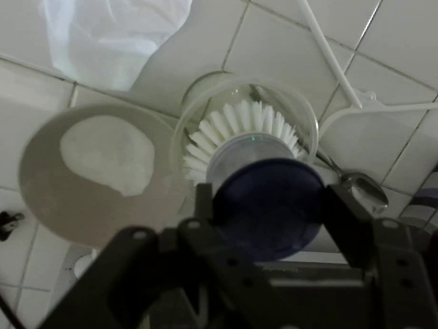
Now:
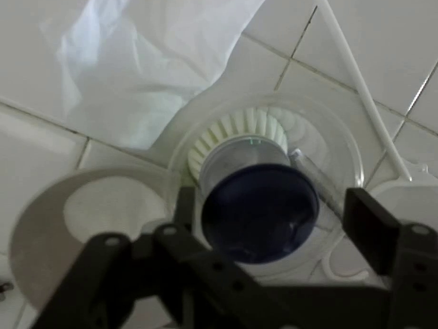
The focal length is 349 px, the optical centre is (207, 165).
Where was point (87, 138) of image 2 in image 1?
[74, 84]
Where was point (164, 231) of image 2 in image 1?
on the gripper
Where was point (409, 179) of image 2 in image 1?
[360, 106]
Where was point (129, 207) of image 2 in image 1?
[116, 143]
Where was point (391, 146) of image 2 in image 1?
[342, 78]
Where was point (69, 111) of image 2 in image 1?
[55, 60]
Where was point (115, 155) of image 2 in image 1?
[100, 98]
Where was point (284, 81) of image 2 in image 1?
[244, 23]
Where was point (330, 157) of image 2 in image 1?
[289, 90]
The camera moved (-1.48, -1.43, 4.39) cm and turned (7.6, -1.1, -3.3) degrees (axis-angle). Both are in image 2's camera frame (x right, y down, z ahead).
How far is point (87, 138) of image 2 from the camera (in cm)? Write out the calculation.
In image 1: (74, 84)
Lens distortion: small
Without the rotation = (74, 84) rotated by (-7.6, 1.1, 3.3) degrees = (88, 125)
Disparity in y = 125 - 138 = -13 px
Pixels from centre = 125 - 165 = -40 px
Depth = (focal length · move down - pixels from centre · move ahead) / disparity = (349 · (-1.43) - (-40) · 4.39) / (-13) = (-499.07 - (-175.6)) / (-13) = -323.47 / (-13) = 24.9 cm
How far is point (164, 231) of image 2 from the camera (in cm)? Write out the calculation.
In image 1: it moves with the camera, so can't triangulate
Depth ≈ 11.9 cm
